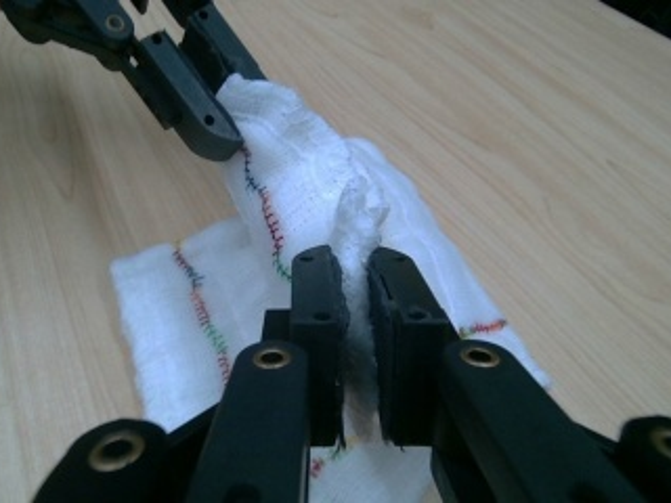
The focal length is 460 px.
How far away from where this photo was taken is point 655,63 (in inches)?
14.61

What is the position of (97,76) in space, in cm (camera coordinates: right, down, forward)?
(-15.5, -11.4, 28.8)

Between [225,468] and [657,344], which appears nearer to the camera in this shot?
[225,468]

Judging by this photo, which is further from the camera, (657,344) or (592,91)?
(592,91)

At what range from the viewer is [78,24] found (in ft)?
0.428

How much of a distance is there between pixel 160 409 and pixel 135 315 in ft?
0.144

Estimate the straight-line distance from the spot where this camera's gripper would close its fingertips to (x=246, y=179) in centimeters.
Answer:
4.4

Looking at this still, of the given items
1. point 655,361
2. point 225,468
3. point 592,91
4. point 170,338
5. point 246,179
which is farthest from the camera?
point 592,91

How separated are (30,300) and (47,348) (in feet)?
0.085

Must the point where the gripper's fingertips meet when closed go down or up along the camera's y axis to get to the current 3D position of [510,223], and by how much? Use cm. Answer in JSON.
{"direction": "up", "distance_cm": 2.2}

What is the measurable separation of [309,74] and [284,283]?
0.245 metres

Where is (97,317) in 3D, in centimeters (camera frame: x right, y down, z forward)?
(-10.1, 2.8, 18.7)

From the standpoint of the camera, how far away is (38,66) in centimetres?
28.9

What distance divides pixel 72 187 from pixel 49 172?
1.8cm

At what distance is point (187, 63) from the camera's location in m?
0.136

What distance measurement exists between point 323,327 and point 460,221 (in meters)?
0.185

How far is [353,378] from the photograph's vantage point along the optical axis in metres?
0.092

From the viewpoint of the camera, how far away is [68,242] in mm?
208

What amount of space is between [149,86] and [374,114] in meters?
0.180

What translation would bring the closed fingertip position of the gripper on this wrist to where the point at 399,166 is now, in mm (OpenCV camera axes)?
(34, -55, 151)

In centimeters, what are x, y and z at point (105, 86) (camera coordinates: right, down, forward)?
(-14.6, -10.5, 28.2)

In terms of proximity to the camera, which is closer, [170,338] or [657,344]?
[170,338]

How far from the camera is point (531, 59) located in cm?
35.5

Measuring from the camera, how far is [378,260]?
9.5 cm

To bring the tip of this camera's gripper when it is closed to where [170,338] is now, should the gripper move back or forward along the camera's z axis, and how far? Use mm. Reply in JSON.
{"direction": "forward", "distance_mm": 71}

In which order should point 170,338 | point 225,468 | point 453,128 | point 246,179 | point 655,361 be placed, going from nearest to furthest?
point 225,468 → point 246,179 → point 170,338 → point 655,361 → point 453,128

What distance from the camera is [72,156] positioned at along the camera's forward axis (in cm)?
24.2
